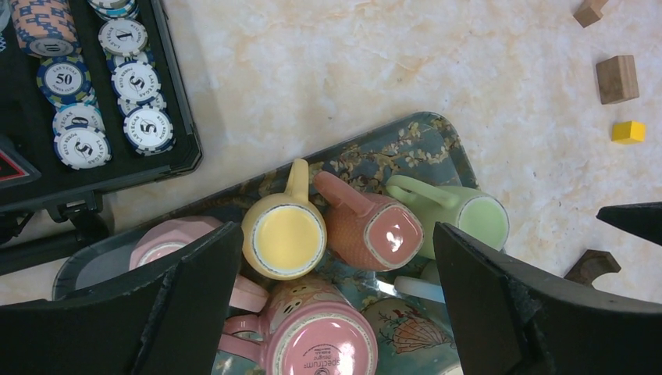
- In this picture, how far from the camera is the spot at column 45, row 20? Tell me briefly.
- Approximately 26.1 cm.
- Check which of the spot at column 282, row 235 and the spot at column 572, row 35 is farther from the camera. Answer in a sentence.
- I think the spot at column 572, row 35.
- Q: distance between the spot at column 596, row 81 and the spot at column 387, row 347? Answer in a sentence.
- The distance is about 48.1 cm.
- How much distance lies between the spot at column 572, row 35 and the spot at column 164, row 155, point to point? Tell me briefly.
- Close to 55.6 cm.
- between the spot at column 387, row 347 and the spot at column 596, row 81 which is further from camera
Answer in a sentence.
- The spot at column 596, row 81 sits farther back.
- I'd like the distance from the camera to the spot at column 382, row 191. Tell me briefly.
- About 39.1 cm.
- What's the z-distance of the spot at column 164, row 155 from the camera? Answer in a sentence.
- The depth is 29.4 cm.
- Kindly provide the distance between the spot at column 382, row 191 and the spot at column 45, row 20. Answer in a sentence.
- That's roughly 33.8 cm.
